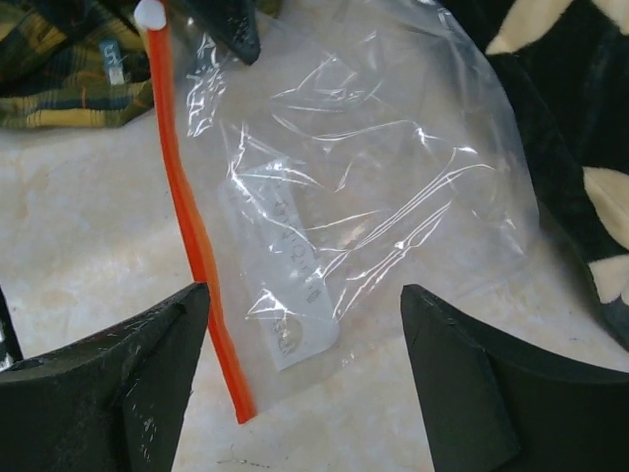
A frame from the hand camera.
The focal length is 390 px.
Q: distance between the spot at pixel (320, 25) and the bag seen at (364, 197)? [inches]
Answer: 8.2 inches
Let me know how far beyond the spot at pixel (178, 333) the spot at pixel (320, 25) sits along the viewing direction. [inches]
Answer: 11.7 inches
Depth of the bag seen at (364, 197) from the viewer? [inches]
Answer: 13.2 inches
